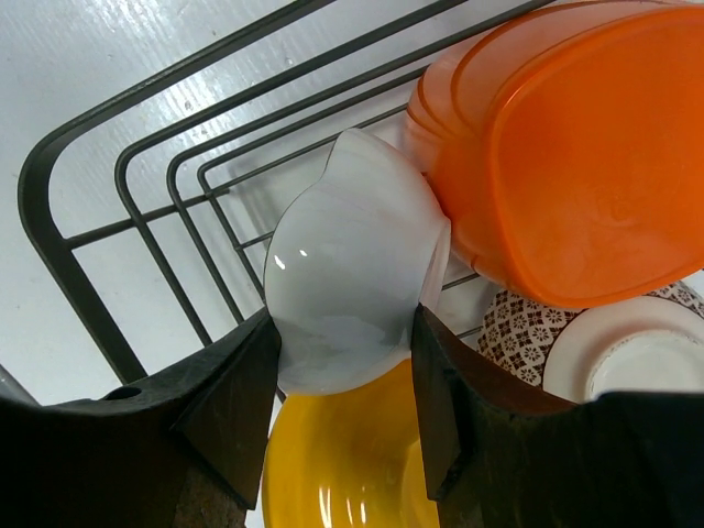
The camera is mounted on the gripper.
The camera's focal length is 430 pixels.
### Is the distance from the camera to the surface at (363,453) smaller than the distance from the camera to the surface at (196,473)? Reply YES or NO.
NO

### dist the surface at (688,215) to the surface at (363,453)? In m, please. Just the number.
0.133

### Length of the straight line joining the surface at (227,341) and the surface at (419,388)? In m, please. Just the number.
0.054

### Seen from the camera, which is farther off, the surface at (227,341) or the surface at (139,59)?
surface at (139,59)

